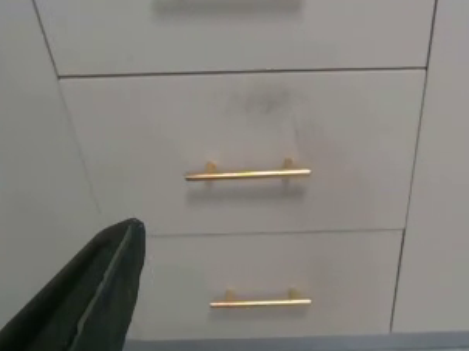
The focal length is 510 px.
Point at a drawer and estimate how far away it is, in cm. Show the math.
Location: (332, 17)
Edges: (42, 20), (431, 20)
Size in the image = 431 − 42 = 389 px
Physical size ≈ 39.0 cm
Distance from the camera = focal length × physical size / size in the image = 510 × 39.0 / 389 = 51.1 cm
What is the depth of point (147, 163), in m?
0.606
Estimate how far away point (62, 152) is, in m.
0.594
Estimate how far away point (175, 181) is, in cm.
62.5
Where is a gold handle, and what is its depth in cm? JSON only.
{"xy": [291, 172], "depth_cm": 60.5}
